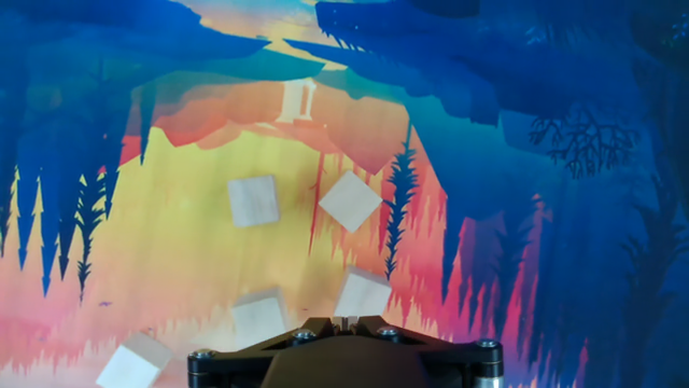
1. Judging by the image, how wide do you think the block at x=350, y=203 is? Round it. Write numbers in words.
three centimetres
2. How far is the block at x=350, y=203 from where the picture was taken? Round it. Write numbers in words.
thirty-two centimetres
